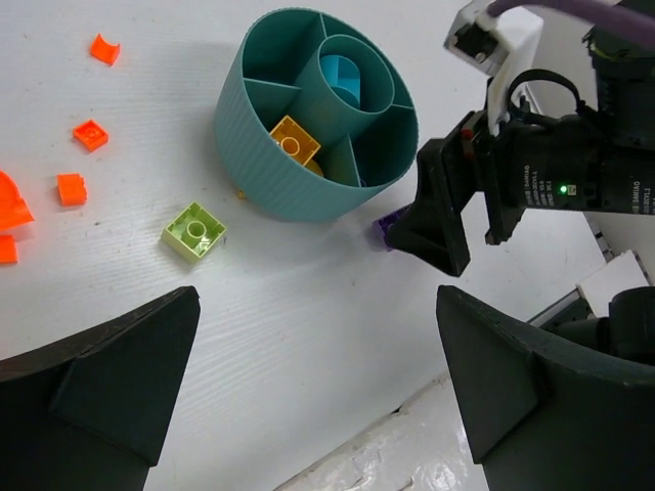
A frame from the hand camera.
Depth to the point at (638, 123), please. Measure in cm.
~18.8 cm

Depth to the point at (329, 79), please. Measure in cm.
~27.0 cm

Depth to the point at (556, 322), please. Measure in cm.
~48.9 cm

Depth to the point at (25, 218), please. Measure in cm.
~23.8 cm

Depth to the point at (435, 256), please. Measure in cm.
~31.1 cm

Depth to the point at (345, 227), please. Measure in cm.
~37.6 cm

